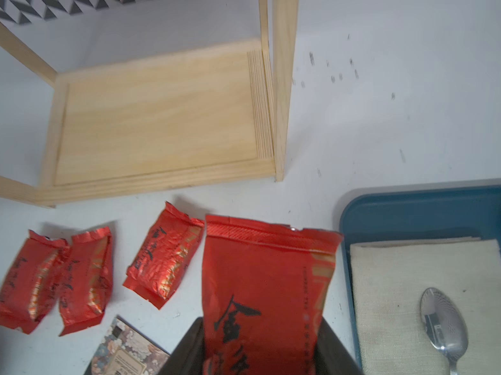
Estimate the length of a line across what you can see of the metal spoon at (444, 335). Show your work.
True size: about 3.7 cm
Edges: (431, 342), (465, 325)
Size in the image = sqrt((465 - 431)^2 + (342 - 325)^2) = 38 px
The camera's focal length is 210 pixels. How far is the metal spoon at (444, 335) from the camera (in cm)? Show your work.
Depth = focal length * true size / size in the image = 210 * 3.7 / 38 = 20.4 cm
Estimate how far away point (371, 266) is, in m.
0.216
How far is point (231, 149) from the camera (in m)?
0.253
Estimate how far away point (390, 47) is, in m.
0.293
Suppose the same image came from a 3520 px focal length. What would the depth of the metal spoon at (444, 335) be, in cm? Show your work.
Depth = focal length * true size / size in the image = 3520 * 3.7 / 38 = 342.7 cm
